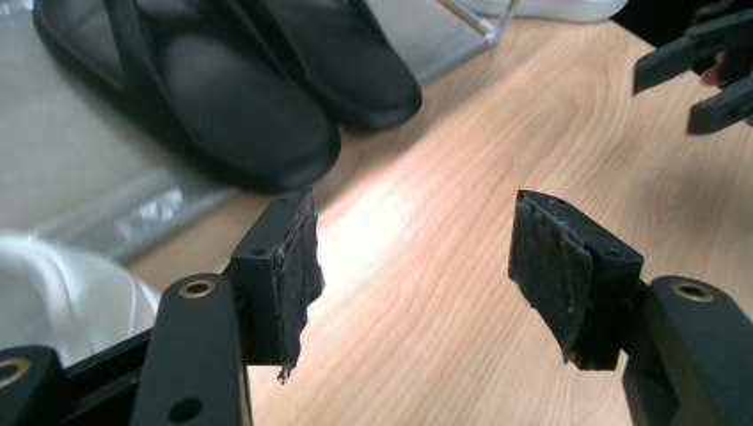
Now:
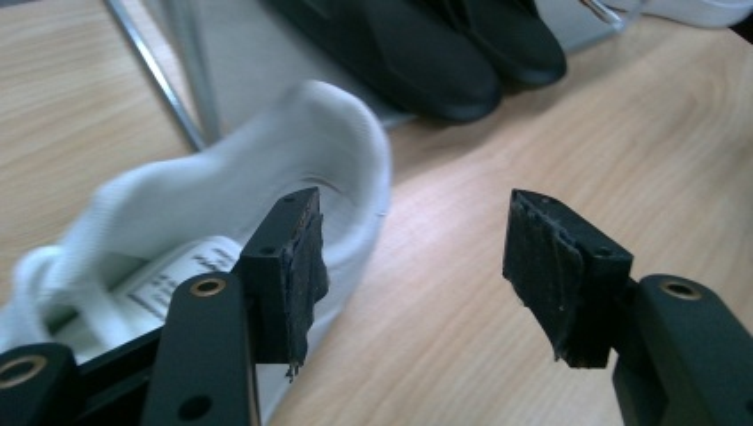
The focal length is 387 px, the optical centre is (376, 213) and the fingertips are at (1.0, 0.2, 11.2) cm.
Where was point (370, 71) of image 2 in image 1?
[184, 146]
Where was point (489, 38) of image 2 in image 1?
[327, 82]
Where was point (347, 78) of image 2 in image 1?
[163, 154]
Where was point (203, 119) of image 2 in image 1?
out of view
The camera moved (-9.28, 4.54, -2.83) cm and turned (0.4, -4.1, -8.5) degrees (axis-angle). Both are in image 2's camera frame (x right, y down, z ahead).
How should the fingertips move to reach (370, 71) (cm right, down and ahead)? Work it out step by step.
In image 1: (184, 146)
Lens distortion: small
With the camera's turn undone = (184, 146) rotated by (-0.4, 4.1, 8.5) degrees = (229, 126)
Parallax in x = 229 - 370 = -141 px
Pixels from centre = 229 - 376 = -147 px
Depth = (focal length · move right - pixels from centre · move ahead) / parallax = (387 · (-9.28) - (-147) · (-2.83)) / (-141) = (-3591.36 - 416.01) / (-141) = -4007.37 / (-141) = 28.4 cm
Right of the camera = (x - centre x) · depth / focal length = (370 - 376) · 28.4 / 387 = -0.4 cm
Down from the camera = (y - centre y) · depth / focal length = (71 - 213) · 28.4 / 387 = -10.4 cm
Offset = (right, down, depth) - fingertips = (-0.4, -10.4, 28.4) - (1.0, 0.2, 11.2) = (-1.4, -10.6, 17.2) cm
Is that point where the fingertips would close? no
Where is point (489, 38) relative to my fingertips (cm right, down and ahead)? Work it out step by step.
In image 1: (327, 82)
Lens distortion: small
With the camera's turn undone = (327, 82) rotated by (-0.4, 4.1, 8.5) degrees = (374, 82)
Parallax in x = 374 - 489 = -115 px
Pixels from centre = 374 - 376 = -2 px
Depth = (focal length · move right - pixels from centre · move ahead) / parallax = (387 · (-9.28) - (-2) · (-2.83)) / (-115) = (-3591.36 - 5.66) / (-115) = -3597.02 / (-115) = 31.3 cm
Right of the camera ≈ 9.2 cm
Down from the camera ≈ -14.3 cm
Offset = (right, down, depth) - fingertips = (9.2, -14.3, 31.3) - (1.0, 0.2, 11.2) = (8.2, -14.5, 20.1) cm
Is that point where the fingertips would close? no
